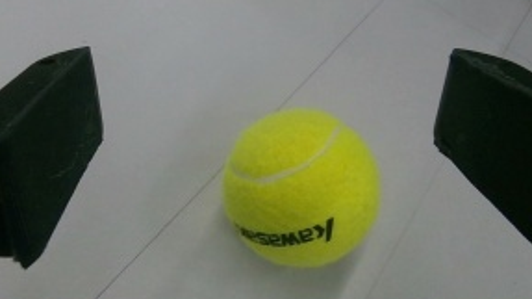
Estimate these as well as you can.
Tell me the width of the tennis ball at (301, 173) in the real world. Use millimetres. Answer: 62
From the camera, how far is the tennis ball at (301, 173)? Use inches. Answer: 5.8
